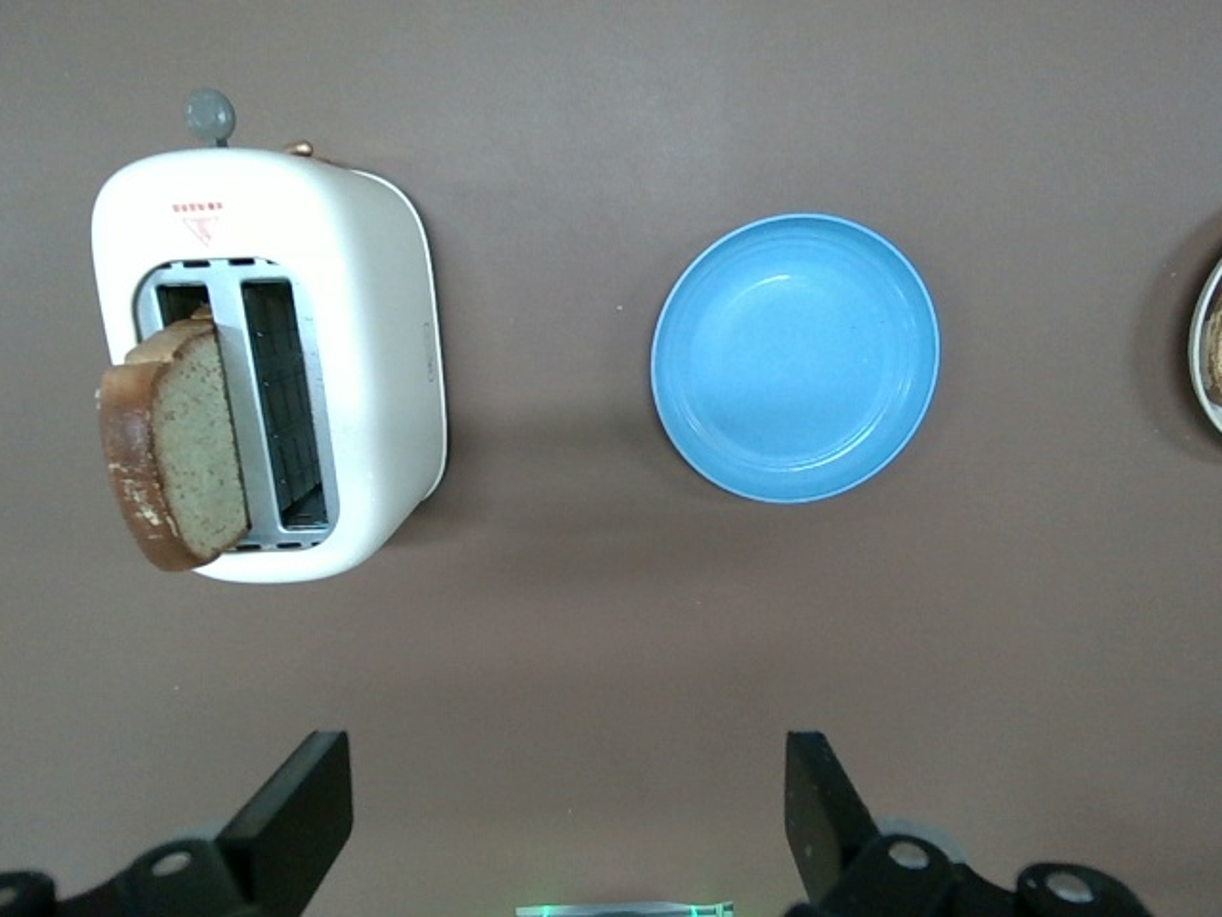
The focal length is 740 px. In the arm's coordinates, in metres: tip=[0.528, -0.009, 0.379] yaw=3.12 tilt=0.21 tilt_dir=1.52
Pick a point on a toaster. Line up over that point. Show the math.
Toaster: at (302, 249)
Spot straight below the gripper: (604, 395)
Error right in the picture ≈ -0.138 m
Error up in the picture ≈ 0.107 m
Picture right, in the arm's axes = (cos(yaw), sin(yaw)) = (cos(3.12), sin(3.12)) = (-1.000, 0.022)
Picture up, in the arm's axes = (-sin(yaw), cos(yaw)) = (-0.022, -1.000)
Move = error right × picture right + error up × picture up = -0.138 × (-1.000, 0.022) + 0.107 × (-0.022, -1.000) = (0.136, -0.110) m
Target = tip + move = (0.528, -0.009) + (0.136, -0.110) = (0.664, -0.119) m
Length of the move = √(0.136² + (-0.110)²) = 0.175 m
Already lined up (within 0.02 m)? 0.175 ≥ 0.02, so no
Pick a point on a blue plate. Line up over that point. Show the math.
Blue plate: at (795, 339)
Spot straight below the gripper: (604, 395)
Error right in the picture ≈ 0.135 m
Error up in the picture ≈ 0.037 m
Picture right, in the arm's axes = (cos(yaw), sin(yaw)) = (cos(3.12), sin(3.12)) = (-1.000, 0.022)
Picture up, in the arm's axes = (-sin(yaw), cos(yaw)) = (-0.022, -1.000)
Move = error right × picture right + error up × picture up = 0.135 × (-1.000, 0.022) + 0.037 × (-0.022, -1.000) = (-0.136, -0.034) m
Target = tip + move = (0.528, -0.009) + (-0.136, -0.034) = (0.392, -0.043) m
Length of the move = √((-0.136)² + (-0.034)²) = 0.140 m
Already lined up (within 0.02 m)? 0.140 ≥ 0.02, so no
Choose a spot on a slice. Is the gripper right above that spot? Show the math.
Slice: at (163, 402)
Spot straight below the gripper: (604, 395)
Error right in the picture ≈ -0.182 m
Error up in the picture ≈ 0.046 m
Picture right, in the arm's axes = (cos(yaw), sin(yaw)) = (cos(3.12), sin(3.12)) = (-1.000, 0.022)
Picture up, in the arm's axes = (-sin(yaw), cos(yaw)) = (-0.022, -1.000)
Move = error right × picture right + error up × picture up = -0.182 × (-1.000, 0.022) + 0.046 × (-0.022, -1.000) = (0.181, -0.050) m
Target = tip + move = (0.528, -0.009) + (0.181, -0.050) = (0.709, -0.059) m
Length of the move = √(0.181² + (-0.050)²) = 0.188 m
Lined up (within 0.02 m)? 0.188 ≥ 0.02, so no
